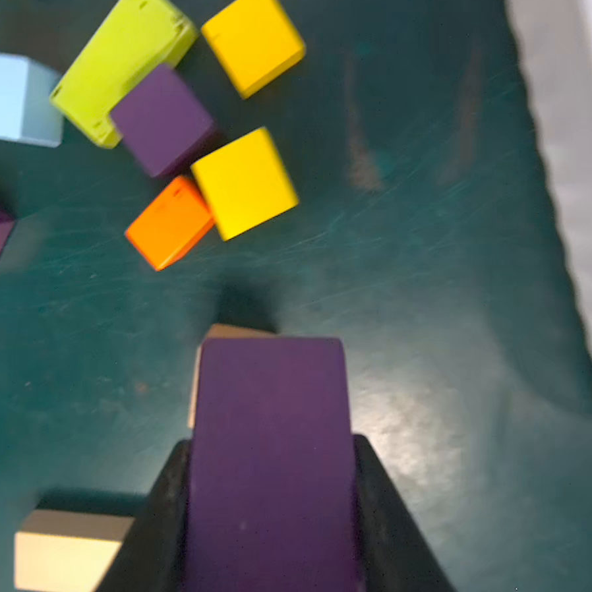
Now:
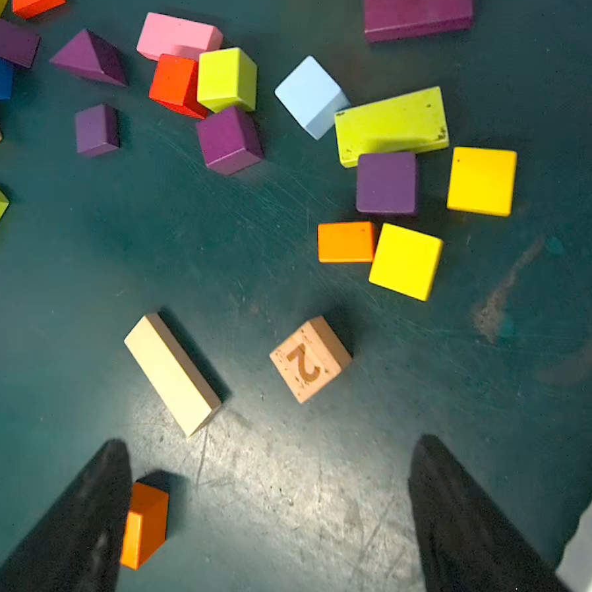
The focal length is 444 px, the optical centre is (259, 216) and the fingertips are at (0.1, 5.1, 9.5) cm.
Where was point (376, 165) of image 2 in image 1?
[135, 109]
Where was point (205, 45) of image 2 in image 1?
out of view
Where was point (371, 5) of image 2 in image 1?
out of view
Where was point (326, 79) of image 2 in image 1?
[5, 61]
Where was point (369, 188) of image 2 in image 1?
[147, 140]
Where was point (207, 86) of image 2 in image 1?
out of view
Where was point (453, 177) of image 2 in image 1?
[225, 57]
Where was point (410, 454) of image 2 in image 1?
[401, 367]
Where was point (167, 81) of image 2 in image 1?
out of view
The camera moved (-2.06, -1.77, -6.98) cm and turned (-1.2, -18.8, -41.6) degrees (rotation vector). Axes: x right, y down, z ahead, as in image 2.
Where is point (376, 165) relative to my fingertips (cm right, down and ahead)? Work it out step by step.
In image 1: (135, 109)
Lens distortion: small
Without the rotation = (135, 109) rotated by (1.2, 18.8, 41.6) degrees = (376, 96)
Disparity in y = 96 - 165 = -69 px
Pixels from centre = 96 - 216 = -120 px
Depth = (focal length × move down - pixels from centre × move ahead) / disparity = (444 × (-1.77) - (-120) × (-6.98)) / (-69) = (-785.88 - 837.6) / (-69) = -1623.48 / (-69) = 23.5 cm
Right of the camera ≈ 6.2 cm
Down from the camera ≈ -2.5 cm
Offset = (right, down, depth) - fingertips = (6.2, -2.5, 23.5) - (0.1, 5.1, 9.5) = (6.1, -7.6, 14.0) cm
Would the fingertips close on that exact spot? no
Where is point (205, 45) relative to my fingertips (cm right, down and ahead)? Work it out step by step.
In image 1: out of view, so can't triangulate
Depth by eye ≈ 30.6 cm
Right of the camera ≈ -3.7 cm
Down from the camera ≈ -11.0 cm
Offset = (right, down, depth) - fingertips = (-3.7, -11.0, 30.6) - (0.1, 5.1, 9.5) = (-3.8, -16.1, 21.1) cm
Would the fingertips close on that exact spot? no
